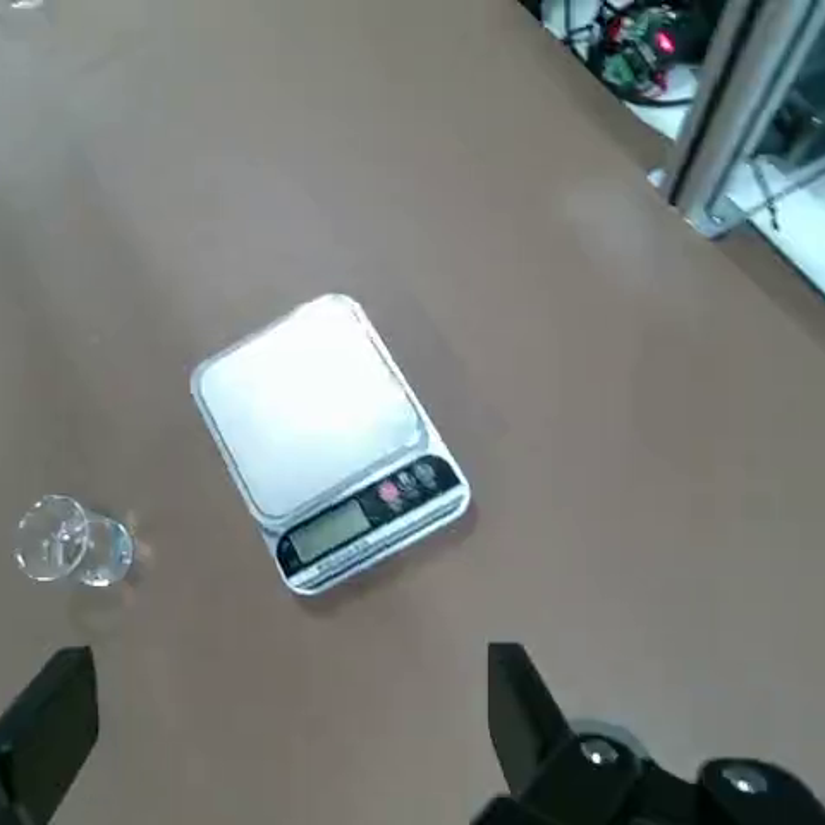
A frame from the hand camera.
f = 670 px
I need to move sideways to line up with the balance at pixel 344,471, and the move is 0.6 inches to the right.
For the fingertips to be even with the balance at pixel 344,471, the arm must advance 12.5 inches.
